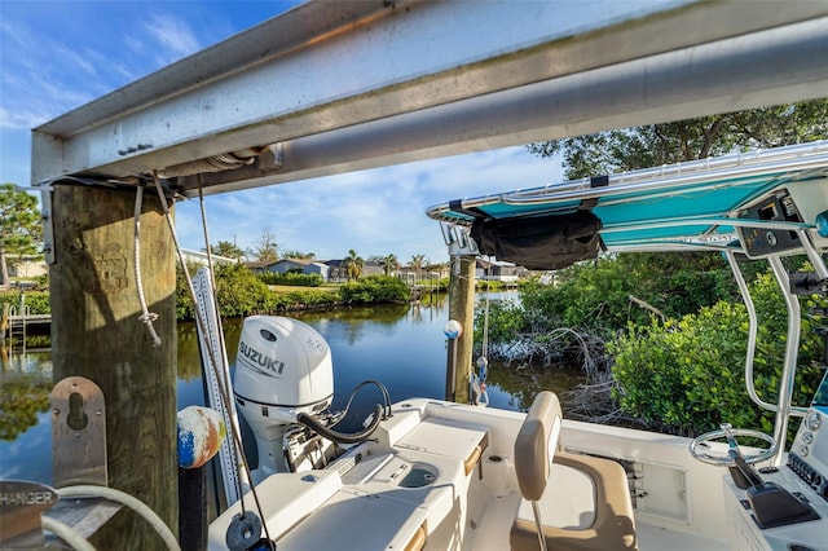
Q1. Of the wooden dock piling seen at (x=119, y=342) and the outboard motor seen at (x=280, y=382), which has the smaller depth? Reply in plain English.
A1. The closer one is the wooden dock piling.

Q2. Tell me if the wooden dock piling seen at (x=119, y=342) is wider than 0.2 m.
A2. Yes.

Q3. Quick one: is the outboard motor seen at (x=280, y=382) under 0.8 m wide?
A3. Yes.

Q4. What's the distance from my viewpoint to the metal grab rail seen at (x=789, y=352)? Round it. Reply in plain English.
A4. 2.1 m from the camera.

